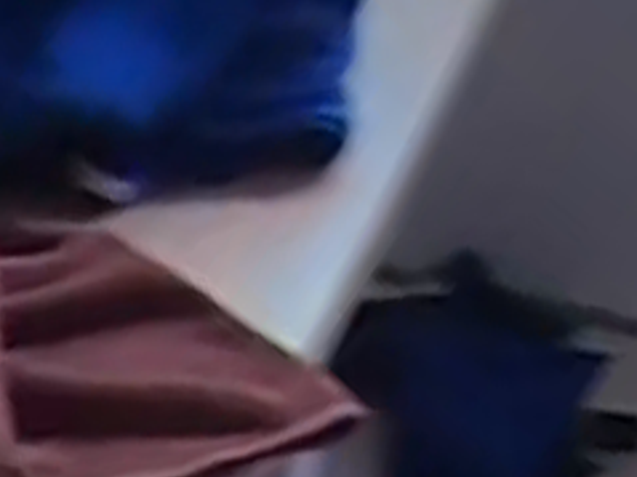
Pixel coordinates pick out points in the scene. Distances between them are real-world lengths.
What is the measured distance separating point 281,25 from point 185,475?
271 millimetres

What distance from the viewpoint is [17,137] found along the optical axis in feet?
2.541

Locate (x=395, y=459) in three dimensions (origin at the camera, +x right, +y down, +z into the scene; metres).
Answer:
(0.080, 0.231, 1.831)

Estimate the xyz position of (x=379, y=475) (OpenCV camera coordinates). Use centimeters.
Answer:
(6.3, 24.6, 181.9)

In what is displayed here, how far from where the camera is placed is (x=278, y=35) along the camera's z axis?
2.645 ft

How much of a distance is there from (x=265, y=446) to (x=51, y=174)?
0.211 m

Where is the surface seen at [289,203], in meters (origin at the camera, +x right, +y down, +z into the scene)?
(-0.014, -0.016, 0.815)

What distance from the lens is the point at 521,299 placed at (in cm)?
234.1

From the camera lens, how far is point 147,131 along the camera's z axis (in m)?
0.754

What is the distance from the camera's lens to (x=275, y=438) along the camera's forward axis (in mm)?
620

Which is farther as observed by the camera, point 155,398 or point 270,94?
point 270,94

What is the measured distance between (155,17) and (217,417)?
0.204 meters

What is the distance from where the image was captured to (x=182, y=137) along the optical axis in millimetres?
764

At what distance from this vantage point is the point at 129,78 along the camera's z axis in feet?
2.481

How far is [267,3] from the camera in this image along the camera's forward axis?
799 millimetres

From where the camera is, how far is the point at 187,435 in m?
0.648

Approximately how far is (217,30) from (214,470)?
23.3cm

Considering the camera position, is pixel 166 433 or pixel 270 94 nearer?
pixel 166 433

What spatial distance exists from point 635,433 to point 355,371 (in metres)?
0.414

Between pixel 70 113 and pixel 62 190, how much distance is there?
0.131 feet
